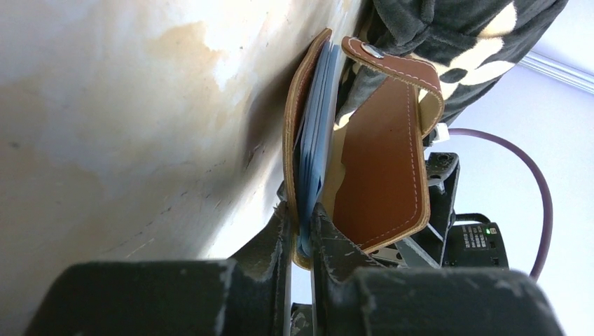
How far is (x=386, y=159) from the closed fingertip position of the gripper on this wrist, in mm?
54

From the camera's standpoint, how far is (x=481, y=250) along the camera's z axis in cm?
27.2

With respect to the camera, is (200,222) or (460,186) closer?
(200,222)

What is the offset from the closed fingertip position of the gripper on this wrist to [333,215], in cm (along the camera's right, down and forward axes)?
(1.7, 0.7, 1.6)

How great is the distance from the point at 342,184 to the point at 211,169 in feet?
0.314

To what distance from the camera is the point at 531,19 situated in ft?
0.970

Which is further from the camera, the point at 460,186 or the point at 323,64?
the point at 460,186

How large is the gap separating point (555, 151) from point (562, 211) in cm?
15.0

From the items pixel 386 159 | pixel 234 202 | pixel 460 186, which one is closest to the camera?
pixel 234 202

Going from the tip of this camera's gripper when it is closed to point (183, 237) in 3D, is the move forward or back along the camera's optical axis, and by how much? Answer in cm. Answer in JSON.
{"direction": "back", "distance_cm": 5.1}

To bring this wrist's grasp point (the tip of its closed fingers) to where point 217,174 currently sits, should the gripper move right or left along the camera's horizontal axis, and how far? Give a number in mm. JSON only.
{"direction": "left", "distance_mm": 29}

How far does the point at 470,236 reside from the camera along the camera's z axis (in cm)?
28.1

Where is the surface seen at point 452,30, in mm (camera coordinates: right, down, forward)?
(144, -132, 287)

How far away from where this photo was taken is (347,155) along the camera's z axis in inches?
7.23

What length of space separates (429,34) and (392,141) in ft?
0.594

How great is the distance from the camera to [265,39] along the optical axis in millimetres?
90

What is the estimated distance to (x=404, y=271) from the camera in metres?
0.033

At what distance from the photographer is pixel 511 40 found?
29.7cm

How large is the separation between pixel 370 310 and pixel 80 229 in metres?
0.047

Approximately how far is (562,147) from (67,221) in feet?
3.252

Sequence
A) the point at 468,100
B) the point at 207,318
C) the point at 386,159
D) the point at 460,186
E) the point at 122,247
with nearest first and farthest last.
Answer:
the point at 207,318 < the point at 122,247 < the point at 386,159 < the point at 468,100 < the point at 460,186

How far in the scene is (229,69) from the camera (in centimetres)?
7.6

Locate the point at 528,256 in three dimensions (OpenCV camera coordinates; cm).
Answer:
(55.1, 21.6, 72.8)

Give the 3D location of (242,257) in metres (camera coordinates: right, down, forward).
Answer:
(-0.016, 0.023, 0.079)

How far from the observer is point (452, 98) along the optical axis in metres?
0.409

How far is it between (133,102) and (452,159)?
0.243 metres
